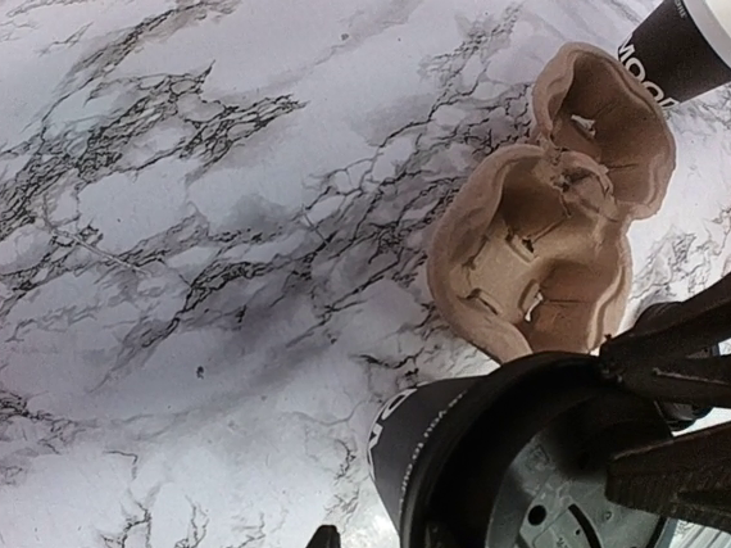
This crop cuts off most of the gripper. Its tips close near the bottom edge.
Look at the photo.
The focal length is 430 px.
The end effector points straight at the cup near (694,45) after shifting 20.9 cm to the right and 16.9 cm up.
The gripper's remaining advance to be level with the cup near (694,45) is 19.2 cm.
